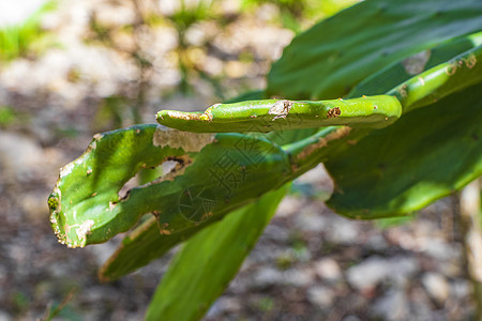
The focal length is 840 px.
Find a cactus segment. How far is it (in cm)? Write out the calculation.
Pixel: (284, 115)
Edges: (157, 121), (400, 110)
Apparent span = sqrt((400 - 157)^2 + (121 - 110)^2) = 243 px
Actual span: about 17.0 cm
Distance from the camera = focal length * actual span / apparent span = 840 * 17.0 / 243 = 58.8 cm
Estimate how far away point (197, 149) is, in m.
0.712
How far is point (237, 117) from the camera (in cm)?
57.0
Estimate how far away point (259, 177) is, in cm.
75.2
